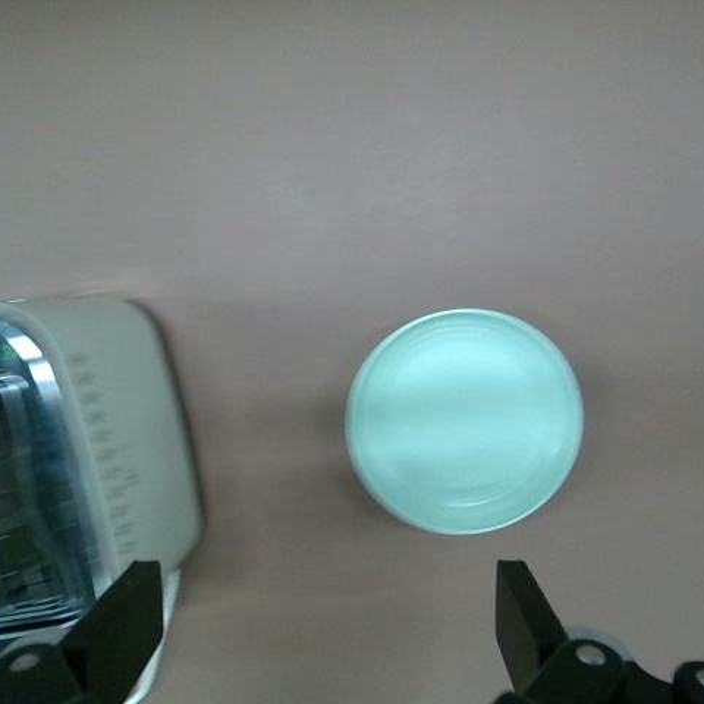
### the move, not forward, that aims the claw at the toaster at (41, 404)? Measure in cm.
left by 18.4 centimeters, up by 2.0 centimeters

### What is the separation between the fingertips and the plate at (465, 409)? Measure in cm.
roughly 35.6 centimeters

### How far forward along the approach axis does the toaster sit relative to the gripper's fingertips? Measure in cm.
roughly 17.5 centimeters

